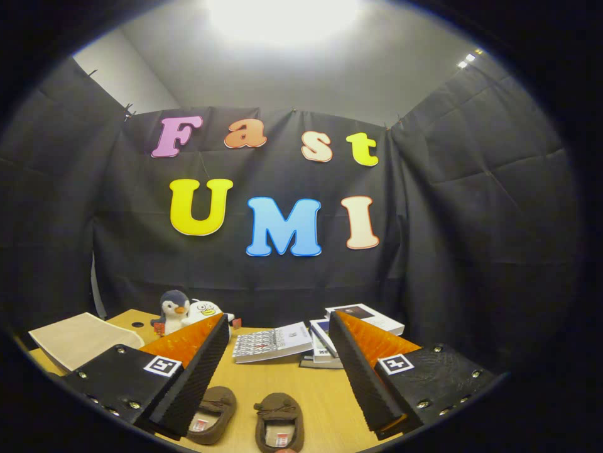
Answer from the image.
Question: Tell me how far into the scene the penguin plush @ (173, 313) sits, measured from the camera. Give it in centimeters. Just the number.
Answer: 50.7

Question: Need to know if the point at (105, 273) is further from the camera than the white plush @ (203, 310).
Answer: Yep

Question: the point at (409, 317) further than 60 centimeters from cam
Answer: Yep

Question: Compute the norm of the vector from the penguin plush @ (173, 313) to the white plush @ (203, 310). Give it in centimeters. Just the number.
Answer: 10.8

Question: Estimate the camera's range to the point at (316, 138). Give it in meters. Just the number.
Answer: 1.134

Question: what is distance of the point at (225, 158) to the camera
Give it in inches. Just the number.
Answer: 40.0

